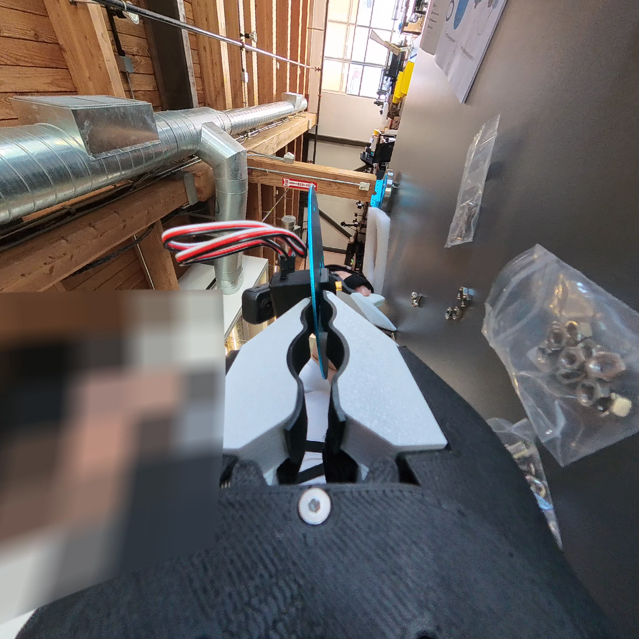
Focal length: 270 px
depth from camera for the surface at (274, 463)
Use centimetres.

7.3cm.

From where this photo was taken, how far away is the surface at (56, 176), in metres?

1.358m.

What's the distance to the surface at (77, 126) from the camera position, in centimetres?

141.8cm.

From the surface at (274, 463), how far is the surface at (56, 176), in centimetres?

199.4cm.

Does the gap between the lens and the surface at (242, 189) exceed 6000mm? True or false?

False.

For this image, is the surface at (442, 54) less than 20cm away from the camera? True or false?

False.

